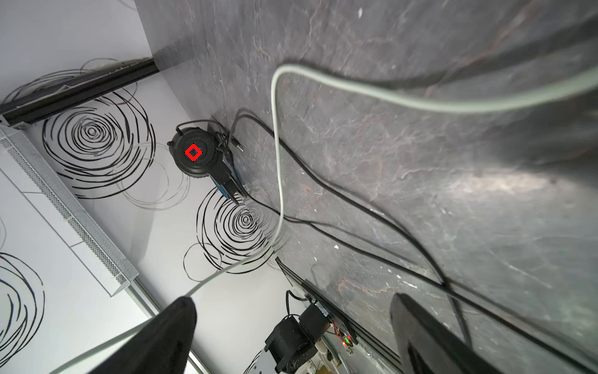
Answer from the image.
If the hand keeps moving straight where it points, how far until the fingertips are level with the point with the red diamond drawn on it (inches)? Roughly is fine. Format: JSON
{"result_in": 15}
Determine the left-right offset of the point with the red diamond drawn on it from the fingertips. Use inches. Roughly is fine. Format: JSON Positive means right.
{"right_in": -8}
